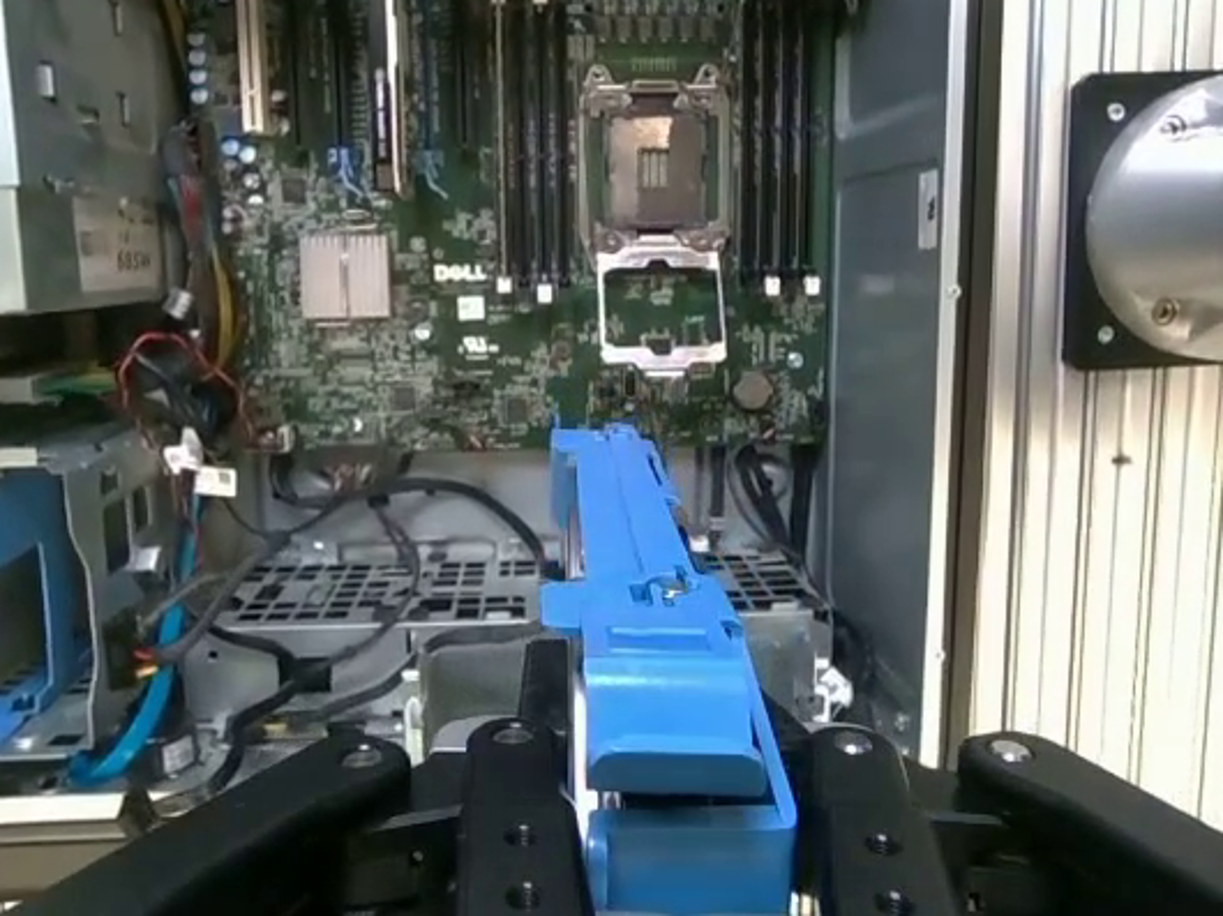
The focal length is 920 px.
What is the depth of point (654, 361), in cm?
48.0
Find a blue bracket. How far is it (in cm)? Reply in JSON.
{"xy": [679, 730], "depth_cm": 10.3}
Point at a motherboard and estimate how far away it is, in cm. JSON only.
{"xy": [508, 98], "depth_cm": 46.0}
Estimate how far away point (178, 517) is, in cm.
42.6
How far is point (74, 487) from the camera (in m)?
0.349
